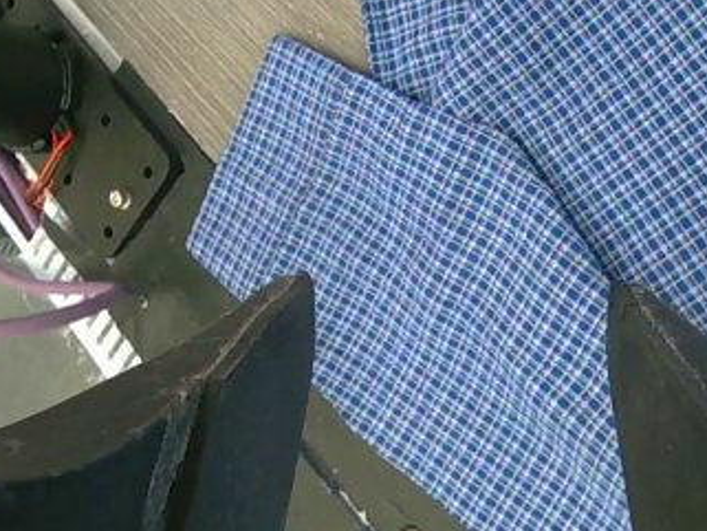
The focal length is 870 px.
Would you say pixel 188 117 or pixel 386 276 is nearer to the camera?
pixel 386 276

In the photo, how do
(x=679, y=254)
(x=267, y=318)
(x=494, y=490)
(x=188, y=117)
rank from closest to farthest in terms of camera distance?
(x=267, y=318) < (x=679, y=254) < (x=494, y=490) < (x=188, y=117)

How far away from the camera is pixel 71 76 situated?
455 millimetres

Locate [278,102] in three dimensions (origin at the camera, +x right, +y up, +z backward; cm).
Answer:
(-3.3, 7.4, -39.4)

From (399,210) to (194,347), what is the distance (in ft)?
0.83

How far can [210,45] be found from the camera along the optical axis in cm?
42.6

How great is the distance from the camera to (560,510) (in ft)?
1.11

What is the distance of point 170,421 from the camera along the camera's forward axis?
0.09m

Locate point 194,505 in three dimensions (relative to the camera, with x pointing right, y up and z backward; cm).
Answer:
(-1.6, -2.4, -9.2)

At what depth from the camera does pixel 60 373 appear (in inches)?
19.39

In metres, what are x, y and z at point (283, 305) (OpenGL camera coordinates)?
(-0.010, -0.006, -0.129)

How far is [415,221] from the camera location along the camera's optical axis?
1.172 feet

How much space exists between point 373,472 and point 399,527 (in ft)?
0.09

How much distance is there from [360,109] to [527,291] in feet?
0.35

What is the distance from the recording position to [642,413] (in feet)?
0.37

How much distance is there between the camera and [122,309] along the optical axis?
1.512 ft

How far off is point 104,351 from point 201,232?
97 millimetres

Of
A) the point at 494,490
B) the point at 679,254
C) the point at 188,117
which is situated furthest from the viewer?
the point at 188,117

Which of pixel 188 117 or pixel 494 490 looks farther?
pixel 188 117

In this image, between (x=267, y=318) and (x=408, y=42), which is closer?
(x=267, y=318)

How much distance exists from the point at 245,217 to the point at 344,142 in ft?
0.21

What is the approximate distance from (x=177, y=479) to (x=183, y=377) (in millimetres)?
16

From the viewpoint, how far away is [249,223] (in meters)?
0.41
